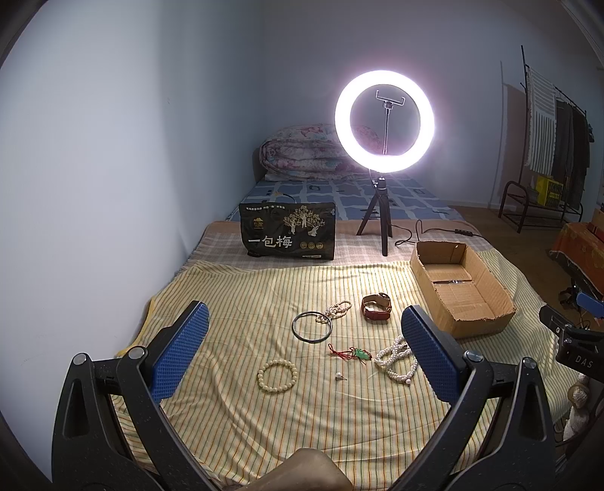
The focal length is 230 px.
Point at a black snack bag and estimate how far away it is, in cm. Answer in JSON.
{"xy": [289, 235], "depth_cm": 57.4}
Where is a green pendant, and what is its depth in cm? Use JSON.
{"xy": [349, 353], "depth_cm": 34.2}
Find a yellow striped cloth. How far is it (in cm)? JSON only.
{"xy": [264, 434], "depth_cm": 22.0}
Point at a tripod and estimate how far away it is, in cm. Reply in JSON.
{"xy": [384, 214], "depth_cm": 59.5}
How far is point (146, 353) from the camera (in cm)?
6.2
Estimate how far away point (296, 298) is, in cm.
46.4
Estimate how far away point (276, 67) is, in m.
1.40
